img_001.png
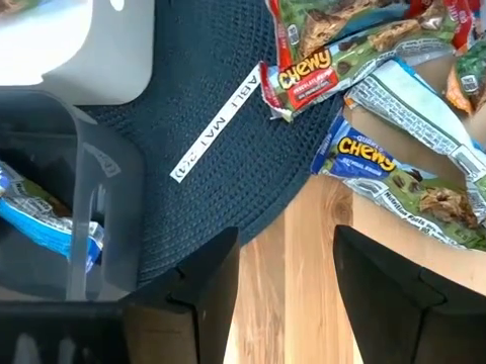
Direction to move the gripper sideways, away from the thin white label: right.
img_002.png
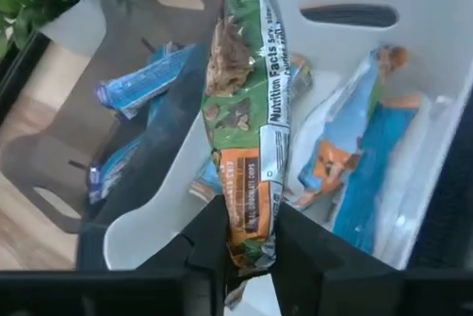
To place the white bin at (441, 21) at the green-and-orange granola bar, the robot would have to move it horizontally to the left in the image.
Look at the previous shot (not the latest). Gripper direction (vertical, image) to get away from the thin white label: down.
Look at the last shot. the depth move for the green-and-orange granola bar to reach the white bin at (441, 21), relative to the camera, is farther
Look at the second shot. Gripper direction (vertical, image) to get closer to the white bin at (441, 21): up.
